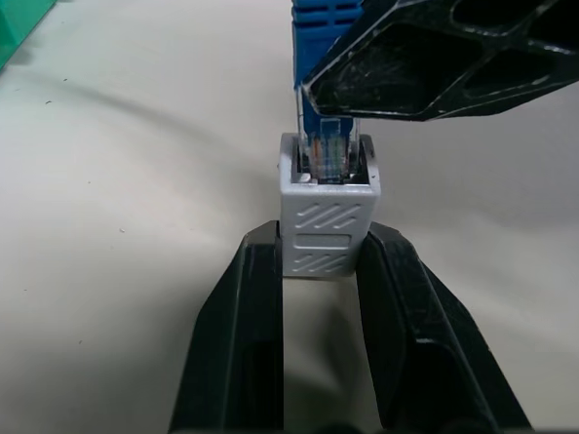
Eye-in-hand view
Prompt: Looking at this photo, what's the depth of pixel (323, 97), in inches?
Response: 2.7 in

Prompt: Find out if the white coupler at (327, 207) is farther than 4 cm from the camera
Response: yes

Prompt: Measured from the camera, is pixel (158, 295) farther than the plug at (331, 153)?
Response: yes

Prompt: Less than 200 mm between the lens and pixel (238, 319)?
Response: yes

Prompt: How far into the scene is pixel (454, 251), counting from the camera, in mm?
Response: 110 mm

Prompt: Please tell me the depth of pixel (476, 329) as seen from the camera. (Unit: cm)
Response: 6.4 cm

